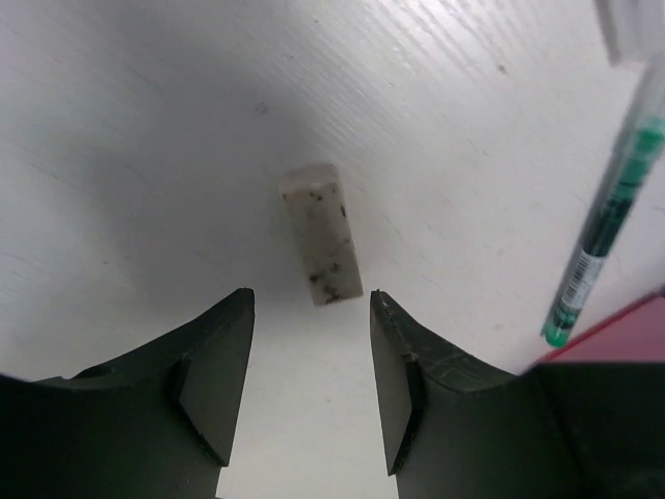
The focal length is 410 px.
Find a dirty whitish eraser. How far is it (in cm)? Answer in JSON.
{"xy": [310, 189], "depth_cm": 13.1}
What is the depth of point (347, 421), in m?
0.240
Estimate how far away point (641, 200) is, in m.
0.161
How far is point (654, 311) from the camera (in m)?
0.191
